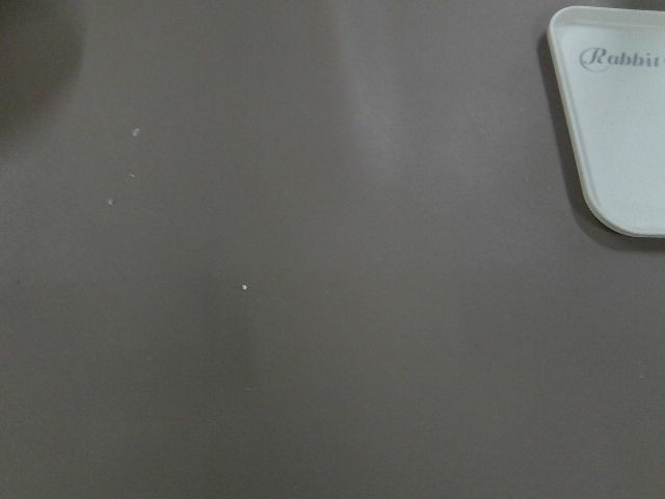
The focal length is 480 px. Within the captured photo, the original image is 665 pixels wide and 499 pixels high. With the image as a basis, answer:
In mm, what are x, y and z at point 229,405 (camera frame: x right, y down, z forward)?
(-62, 92, 288)

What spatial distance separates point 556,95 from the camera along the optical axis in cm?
39.6

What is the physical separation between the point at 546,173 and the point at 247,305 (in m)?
0.243

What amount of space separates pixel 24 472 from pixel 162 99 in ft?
0.853

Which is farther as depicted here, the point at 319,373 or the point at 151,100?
the point at 151,100

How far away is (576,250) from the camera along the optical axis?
34.5 cm

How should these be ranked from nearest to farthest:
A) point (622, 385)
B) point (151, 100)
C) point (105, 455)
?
1. point (105, 455)
2. point (622, 385)
3. point (151, 100)

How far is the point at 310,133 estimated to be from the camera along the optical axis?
36.3 centimetres

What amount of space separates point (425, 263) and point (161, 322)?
177mm

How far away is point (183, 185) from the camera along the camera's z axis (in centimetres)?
33.9

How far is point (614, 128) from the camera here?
0.383 meters

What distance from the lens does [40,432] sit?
27.5cm

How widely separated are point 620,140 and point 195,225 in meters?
0.330

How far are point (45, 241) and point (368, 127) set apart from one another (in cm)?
23.9

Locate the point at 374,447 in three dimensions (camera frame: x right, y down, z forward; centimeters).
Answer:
(2.5, 11.5, 28.6)

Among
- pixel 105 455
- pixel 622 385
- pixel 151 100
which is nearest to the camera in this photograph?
pixel 105 455

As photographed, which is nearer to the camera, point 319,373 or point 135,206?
point 319,373

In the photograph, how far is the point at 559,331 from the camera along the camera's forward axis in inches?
12.65

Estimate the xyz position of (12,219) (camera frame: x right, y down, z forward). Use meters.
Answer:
(-0.212, -0.022, 0.319)

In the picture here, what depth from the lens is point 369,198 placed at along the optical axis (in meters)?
0.347

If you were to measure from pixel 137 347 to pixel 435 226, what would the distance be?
21.3cm

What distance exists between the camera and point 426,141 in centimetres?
36.9

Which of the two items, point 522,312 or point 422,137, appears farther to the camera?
point 422,137
